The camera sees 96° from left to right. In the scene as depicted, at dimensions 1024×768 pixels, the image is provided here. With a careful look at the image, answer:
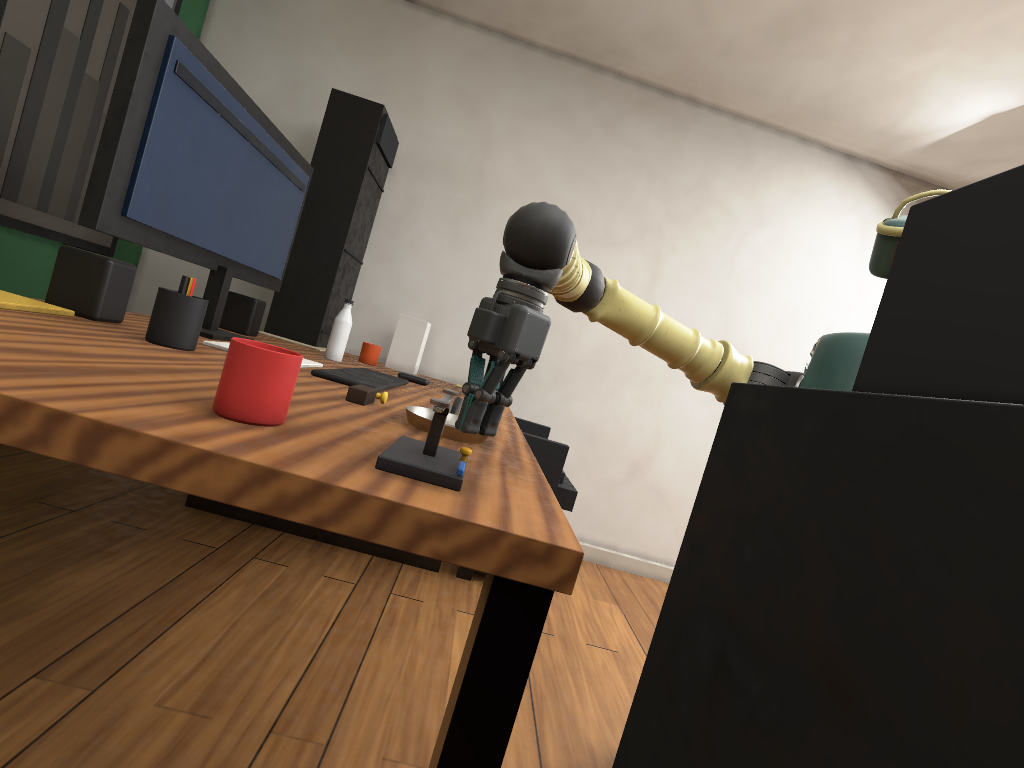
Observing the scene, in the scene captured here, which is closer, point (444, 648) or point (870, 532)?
point (870, 532)

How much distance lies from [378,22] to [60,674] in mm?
3016

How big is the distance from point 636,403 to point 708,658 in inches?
95.70

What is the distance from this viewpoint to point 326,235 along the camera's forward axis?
2.158 meters

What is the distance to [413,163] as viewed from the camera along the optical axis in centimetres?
255.3

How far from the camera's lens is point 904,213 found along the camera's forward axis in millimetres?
2722

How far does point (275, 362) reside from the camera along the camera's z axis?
1.971 ft

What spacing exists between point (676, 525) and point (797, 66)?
243.3 cm

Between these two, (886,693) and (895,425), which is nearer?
(886,693)

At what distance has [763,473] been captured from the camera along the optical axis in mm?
326

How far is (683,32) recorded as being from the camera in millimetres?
2185

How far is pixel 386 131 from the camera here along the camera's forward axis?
221.1 cm

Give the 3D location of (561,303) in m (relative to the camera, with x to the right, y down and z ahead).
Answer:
(0.108, -0.175, 1.006)

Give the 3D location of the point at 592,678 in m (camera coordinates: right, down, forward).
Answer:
(0.277, 1.012, 1.586)

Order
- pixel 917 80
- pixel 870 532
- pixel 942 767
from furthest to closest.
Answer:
pixel 917 80 > pixel 870 532 > pixel 942 767

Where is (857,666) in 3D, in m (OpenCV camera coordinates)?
(0.164, 0.134, 0.219)

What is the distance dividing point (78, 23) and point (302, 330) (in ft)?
4.663

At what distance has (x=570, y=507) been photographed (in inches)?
77.34

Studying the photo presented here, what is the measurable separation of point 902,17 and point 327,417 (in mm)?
2590

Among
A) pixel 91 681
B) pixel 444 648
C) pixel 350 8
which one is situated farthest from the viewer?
pixel 350 8

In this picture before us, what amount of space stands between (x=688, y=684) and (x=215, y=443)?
49.8 cm

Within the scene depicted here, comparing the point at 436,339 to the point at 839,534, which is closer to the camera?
the point at 839,534

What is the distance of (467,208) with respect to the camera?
101.58 inches
